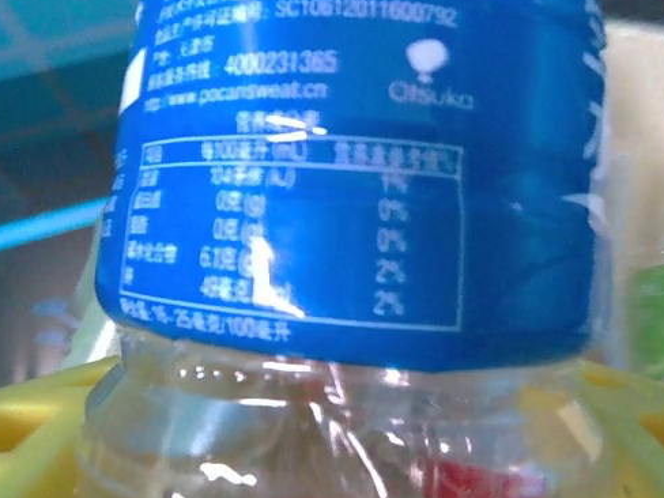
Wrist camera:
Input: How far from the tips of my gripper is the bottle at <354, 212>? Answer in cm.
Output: I estimate 4.6 cm.
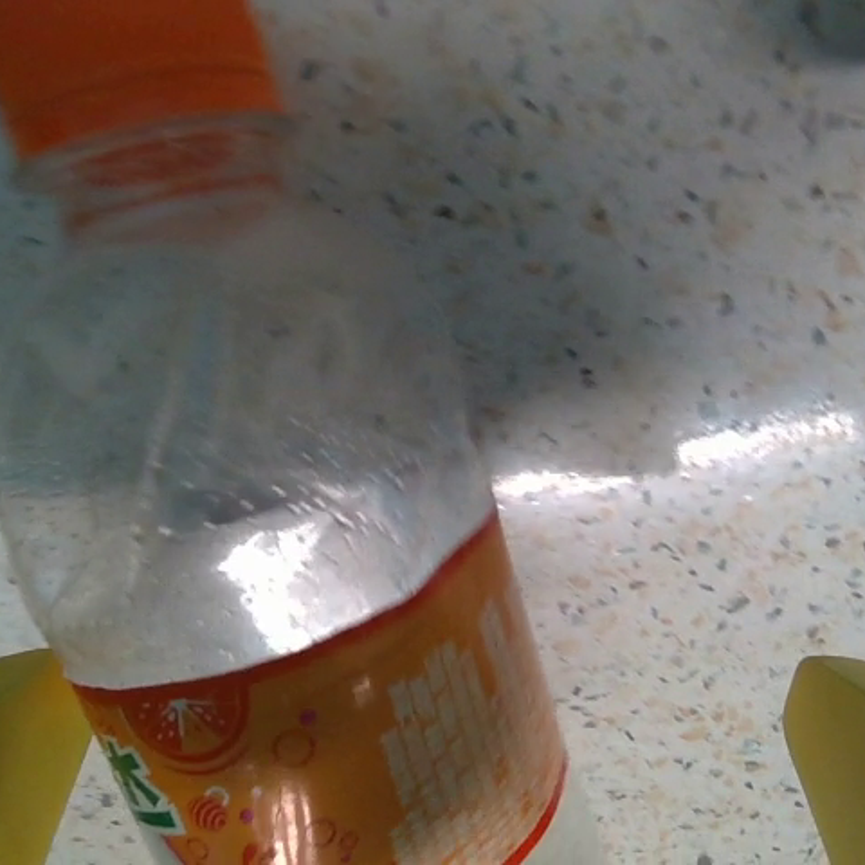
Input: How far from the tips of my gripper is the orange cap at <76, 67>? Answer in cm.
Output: I estimate 8.2 cm.
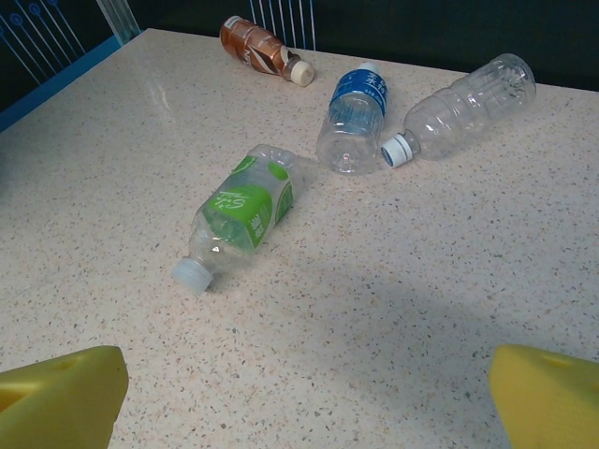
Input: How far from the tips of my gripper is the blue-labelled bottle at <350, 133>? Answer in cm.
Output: I estimate 30.9 cm.
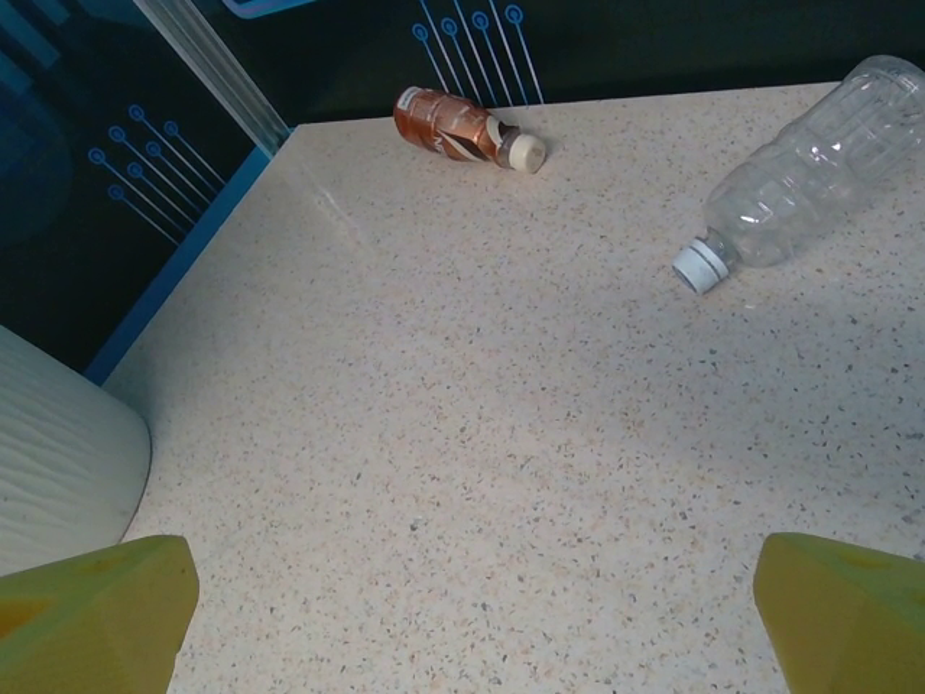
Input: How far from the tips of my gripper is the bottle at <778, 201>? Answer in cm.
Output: I estimate 32.5 cm.
